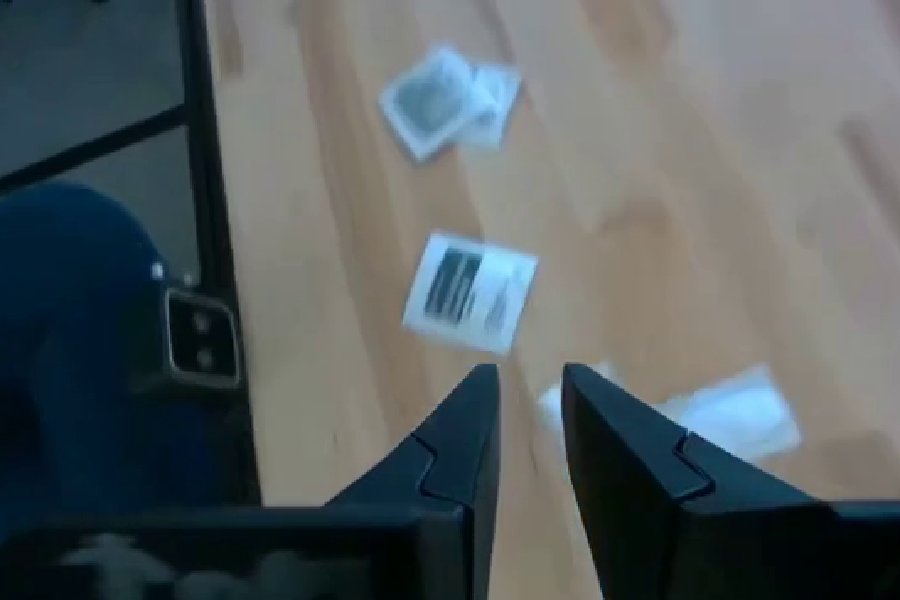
Please state the horizontal and vertical adjustment that aligns the gripper's axis with the pale packet at (720,413). I need it in meters.
Answer: It needs 0.087 meters right and 0.072 meters down.
How much more forward travel do the fingers need to be level with the pale packet at (720,413), in meters?
Answer: 0.106 meters in the pointing direction.
